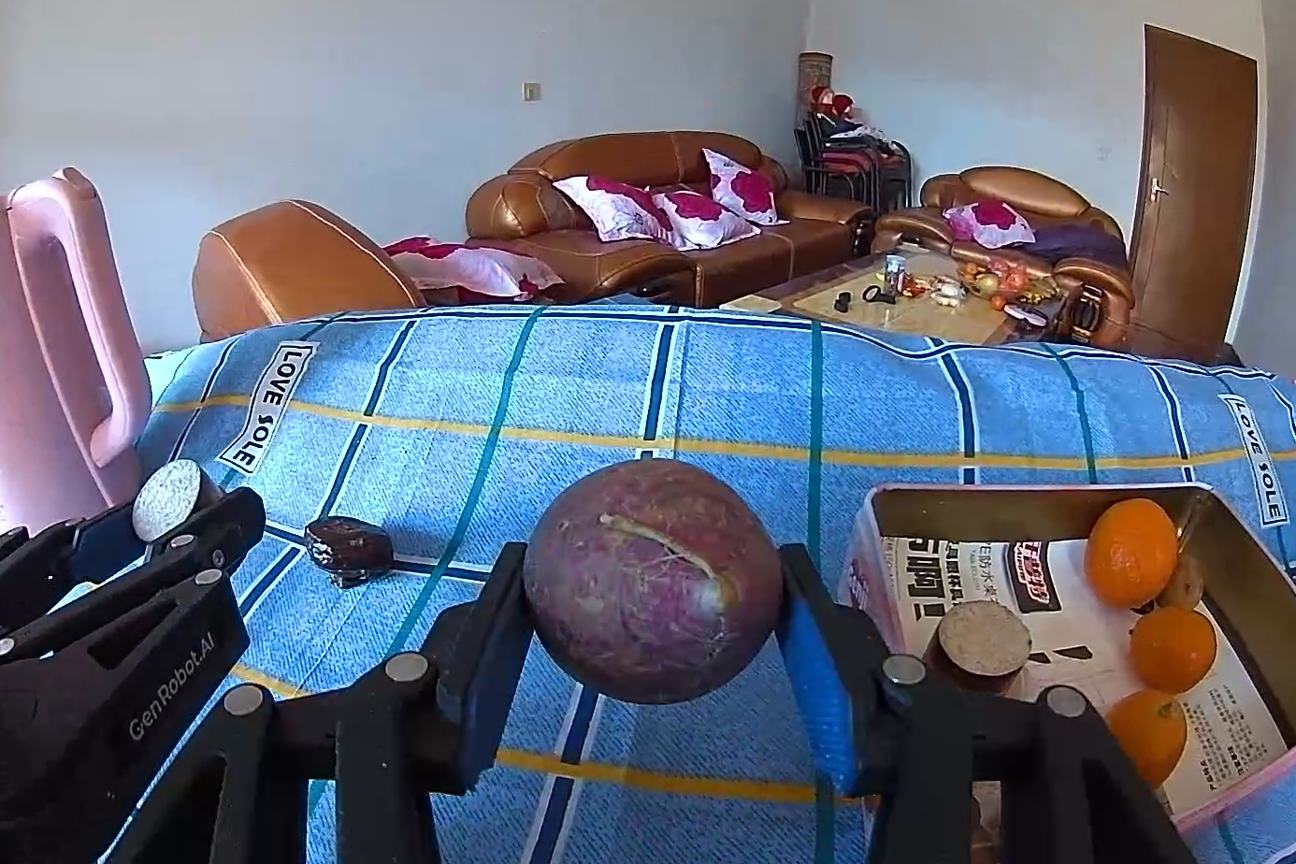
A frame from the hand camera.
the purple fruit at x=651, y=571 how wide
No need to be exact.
4cm

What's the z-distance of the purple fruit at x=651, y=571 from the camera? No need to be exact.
9cm

